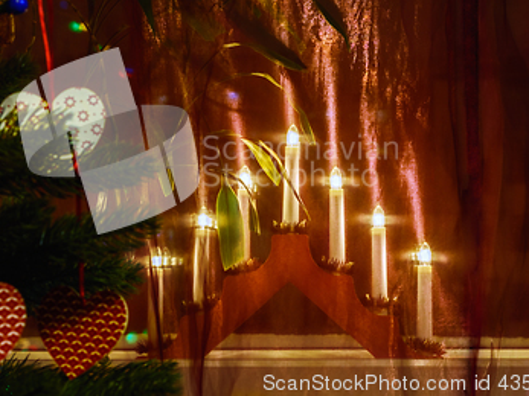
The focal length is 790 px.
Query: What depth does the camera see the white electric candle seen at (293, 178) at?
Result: 43.7 inches
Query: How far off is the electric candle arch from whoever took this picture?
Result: 43.4 inches
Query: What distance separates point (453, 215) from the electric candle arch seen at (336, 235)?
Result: 6.7 inches
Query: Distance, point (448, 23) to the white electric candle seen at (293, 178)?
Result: 12.2 inches
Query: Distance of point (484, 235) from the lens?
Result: 43.2 inches
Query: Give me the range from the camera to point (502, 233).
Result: 43.9 inches
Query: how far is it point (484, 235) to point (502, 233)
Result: 1.4 inches
